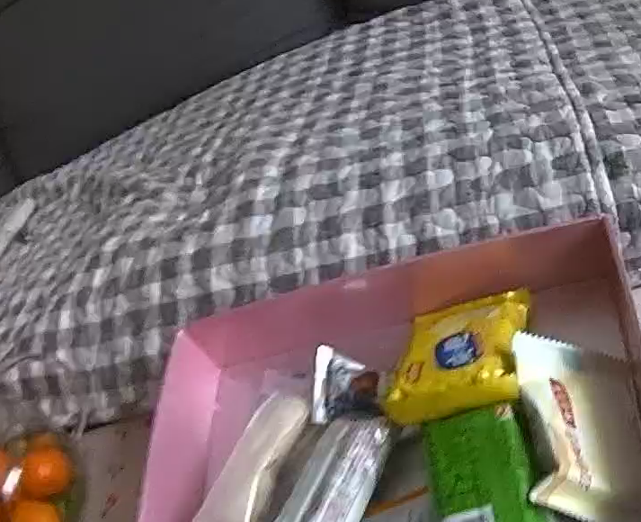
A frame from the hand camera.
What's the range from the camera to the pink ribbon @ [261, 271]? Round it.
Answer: Not found.
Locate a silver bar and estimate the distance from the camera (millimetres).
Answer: [335, 485], 280 millimeters
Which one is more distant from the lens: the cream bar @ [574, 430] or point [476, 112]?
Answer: Point [476, 112].
